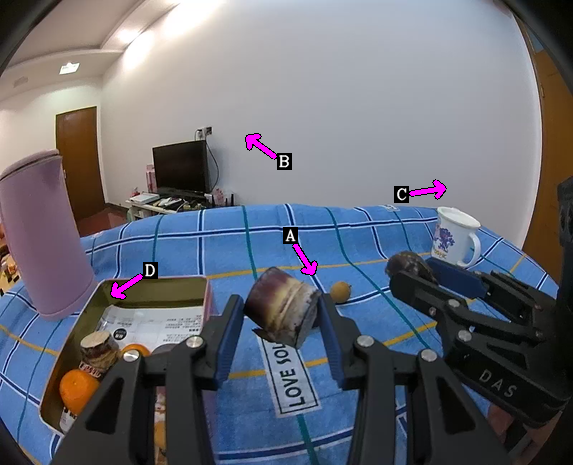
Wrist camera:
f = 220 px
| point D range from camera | 213 mm. |
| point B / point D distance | 1478 mm. |
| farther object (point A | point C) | Point C. |
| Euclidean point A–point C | 1177 mm. |
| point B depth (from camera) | 1431 mm. |
